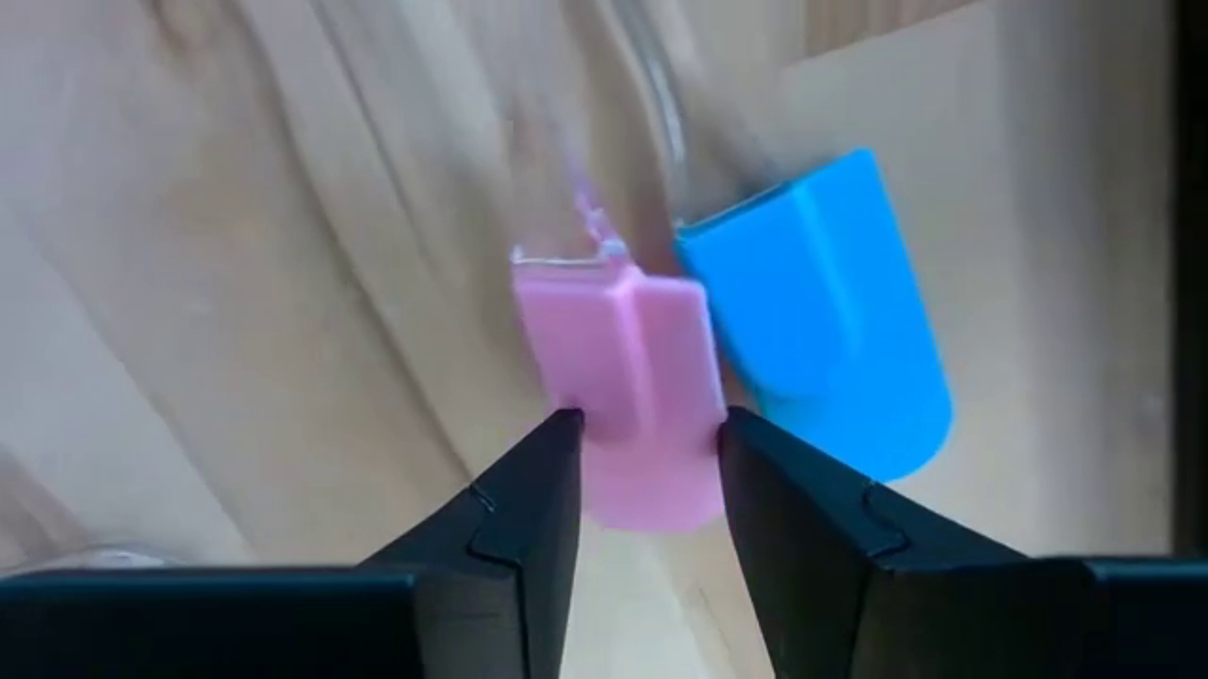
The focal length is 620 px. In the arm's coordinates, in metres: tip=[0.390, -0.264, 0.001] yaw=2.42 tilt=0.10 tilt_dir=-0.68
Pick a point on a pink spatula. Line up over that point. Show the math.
Pink spatula: pixel (633, 380)
Going straight down, the gripper lands at: (661, 439)
Gap right in the picture ≈ -0.005 m
Gap up in the picture ≈ 0.013 m
Picture right, in the arm's axes = (cos(yaw), sin(yaw)) = (cos(2.42), sin(2.42)) = (-0.751, 0.661)
Picture up, in the arm's axes = (-sin(yaw), cos(yaw)) = (-0.661, -0.751)
Move = gap right × picture right + gap up × picture up = -0.005 × (-0.751, 0.661) + 0.013 × (-0.661, -0.751) = (-0.005, -0.013) m
Goal = tip + move = (0.390, -0.264) + (-0.005, -0.013) = (0.385, -0.277) m
Distance to move = √((-0.005)² + (-0.013)²) = 0.014 m
Lined up already (within 0.02 m)? 0.014 < 0.02, so yes
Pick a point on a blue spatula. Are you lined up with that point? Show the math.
Blue spatula: pixel (822, 312)
Going straight down, the gripper lands at: (661, 439)
Gap right in the picture ≈ 0.025 m
Gap up in the picture ≈ 0.025 m
Picture right, in the arm's axes = (cos(yaw), sin(yaw)) = (cos(2.42), sin(2.42)) = (-0.751, 0.661)
Picture up, in the arm's axes = (-sin(yaw), cos(yaw)) = (-0.661, -0.751)
Move = gap right × picture right + gap up × picture up = 0.025 × (-0.751, 0.661) + 0.025 × (-0.661, -0.751) = (-0.035, -0.002) m
Goal = tip + move = (0.390, -0.264) + (-0.035, -0.002) = (0.355, -0.266) m
Distance to move = √((-0.035)² + (-0.002)²) = 0.035 m
Lined up (within 0.02 m)? 0.035 ≥ 0.02, so no
